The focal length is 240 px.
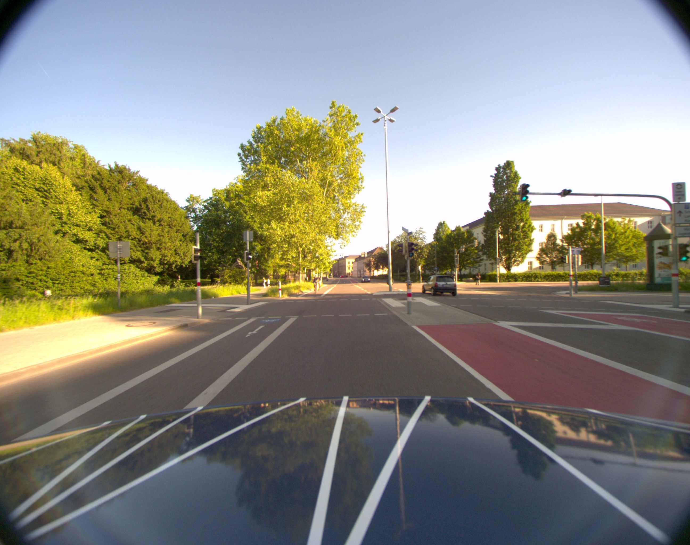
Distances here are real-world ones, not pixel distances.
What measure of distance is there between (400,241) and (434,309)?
42603mm

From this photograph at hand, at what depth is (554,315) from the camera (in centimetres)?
910

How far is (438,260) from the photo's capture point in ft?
165

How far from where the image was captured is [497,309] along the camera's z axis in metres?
10.6

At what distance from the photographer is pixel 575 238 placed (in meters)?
42.0

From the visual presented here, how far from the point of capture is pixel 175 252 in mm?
30574

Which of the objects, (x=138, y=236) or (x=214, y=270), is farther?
(x=214, y=270)

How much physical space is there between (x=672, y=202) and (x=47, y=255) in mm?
39785

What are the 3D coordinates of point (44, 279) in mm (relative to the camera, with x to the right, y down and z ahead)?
(-23549, 293, 18920)

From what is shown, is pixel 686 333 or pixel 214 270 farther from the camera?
pixel 214 270

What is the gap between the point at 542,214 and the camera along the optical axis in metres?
52.3

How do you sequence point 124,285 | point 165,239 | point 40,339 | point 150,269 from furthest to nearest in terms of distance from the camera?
point 150,269 → point 165,239 → point 124,285 → point 40,339

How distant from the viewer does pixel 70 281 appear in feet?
67.7

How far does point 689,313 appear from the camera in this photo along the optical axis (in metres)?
10.1

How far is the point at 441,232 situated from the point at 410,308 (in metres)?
50.0

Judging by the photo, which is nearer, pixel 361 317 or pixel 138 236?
pixel 361 317

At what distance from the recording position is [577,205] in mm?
56059

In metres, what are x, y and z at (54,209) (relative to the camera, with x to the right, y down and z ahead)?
(-26.55, -6.01, 22.09)

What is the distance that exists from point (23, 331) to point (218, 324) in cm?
579

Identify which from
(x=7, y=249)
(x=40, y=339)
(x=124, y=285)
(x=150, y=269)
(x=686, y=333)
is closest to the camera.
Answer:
(x=686, y=333)

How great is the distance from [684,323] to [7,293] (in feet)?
118

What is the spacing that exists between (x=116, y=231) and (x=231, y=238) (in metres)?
21.8

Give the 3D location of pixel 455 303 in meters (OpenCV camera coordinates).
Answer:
(5.66, 1.46, 12.58)
